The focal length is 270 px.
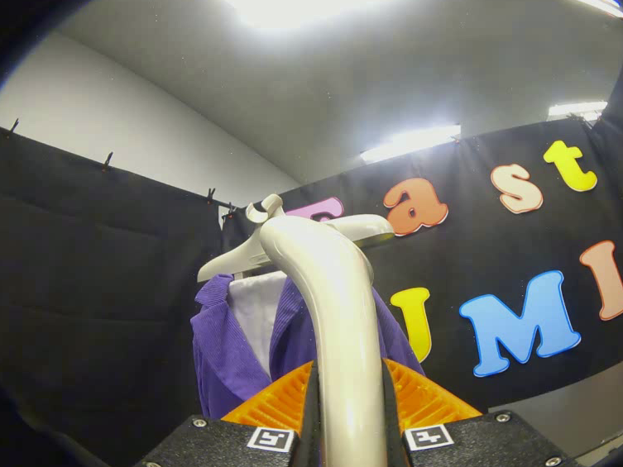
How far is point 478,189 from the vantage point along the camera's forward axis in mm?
822

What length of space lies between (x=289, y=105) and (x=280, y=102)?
90mm

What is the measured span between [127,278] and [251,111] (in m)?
1.993

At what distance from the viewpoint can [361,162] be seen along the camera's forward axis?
122.44 inches

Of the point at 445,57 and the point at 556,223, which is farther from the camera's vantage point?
the point at 445,57

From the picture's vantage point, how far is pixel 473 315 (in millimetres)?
663

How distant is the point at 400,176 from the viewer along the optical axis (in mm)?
1024

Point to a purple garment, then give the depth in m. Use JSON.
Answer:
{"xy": [228, 349], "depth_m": 0.331}

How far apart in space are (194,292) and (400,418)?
107.3cm

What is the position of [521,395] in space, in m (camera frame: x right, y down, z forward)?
(0.579, 0.534, 0.455)

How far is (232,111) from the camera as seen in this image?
2116 mm

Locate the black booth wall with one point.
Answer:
(83,283)

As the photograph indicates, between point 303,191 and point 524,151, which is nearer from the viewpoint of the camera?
point 524,151

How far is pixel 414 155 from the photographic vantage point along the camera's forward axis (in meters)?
1.043

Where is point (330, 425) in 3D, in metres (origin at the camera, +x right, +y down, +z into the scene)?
(0.004, 0.088, 0.083)

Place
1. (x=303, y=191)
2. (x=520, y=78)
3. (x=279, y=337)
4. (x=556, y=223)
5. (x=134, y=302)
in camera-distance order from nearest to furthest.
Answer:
(x=279, y=337) → (x=556, y=223) → (x=134, y=302) → (x=303, y=191) → (x=520, y=78)

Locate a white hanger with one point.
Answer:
[242,258]

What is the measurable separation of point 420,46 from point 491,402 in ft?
8.007

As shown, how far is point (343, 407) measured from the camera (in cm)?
8.7

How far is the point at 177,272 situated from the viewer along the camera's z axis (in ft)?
3.181

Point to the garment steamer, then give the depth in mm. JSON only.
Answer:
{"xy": [340, 323], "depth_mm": 116}
